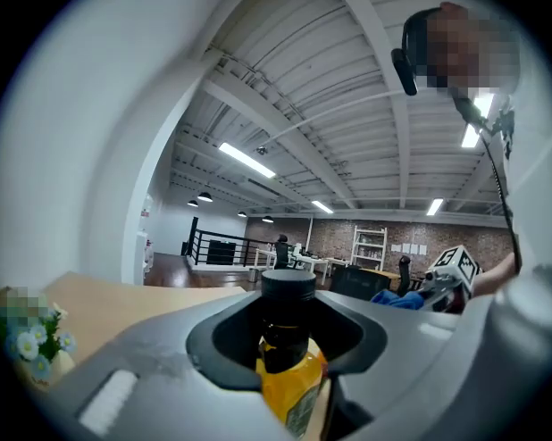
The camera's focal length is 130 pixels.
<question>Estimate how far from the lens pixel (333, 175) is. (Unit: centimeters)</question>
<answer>It's 294.8 cm away.</answer>
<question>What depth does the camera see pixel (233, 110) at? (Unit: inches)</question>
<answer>I'd estimate 71.2 in.</answer>
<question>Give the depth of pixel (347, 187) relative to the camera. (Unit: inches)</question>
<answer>I'd say 143.8 in.</answer>
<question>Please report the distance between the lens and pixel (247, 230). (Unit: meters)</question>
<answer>The depth is 6.472 m.</answer>
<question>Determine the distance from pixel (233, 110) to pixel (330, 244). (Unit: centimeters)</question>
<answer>Estimated: 505.3 cm.</answer>
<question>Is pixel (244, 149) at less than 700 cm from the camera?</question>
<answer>Yes.</answer>
